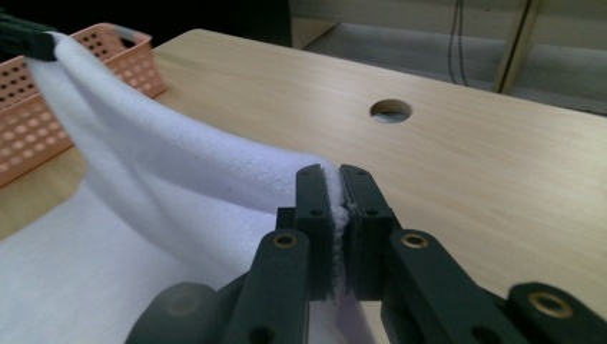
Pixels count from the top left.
- Depth reading at the surface at (521, 70) in meters?
= 1.409
- Work out how far the surface at (550, 209) is from the camera's viewpoint. I need it in meters.
= 0.246
- Which is more close to camera, the surface at (600, 151) or the surface at (239, 250)?
= surface at (239, 250)
- Is the surface at (208, 188) less than 0.38 m from the camera? (yes/no)
= yes
- Relative to the camera, is the surface at (508, 65) nearer than the surface at (487, 184)? (yes/no)
= no
- Work out how far the surface at (600, 151) is from the surface at (239, 250). I need it in meters.
= 0.329
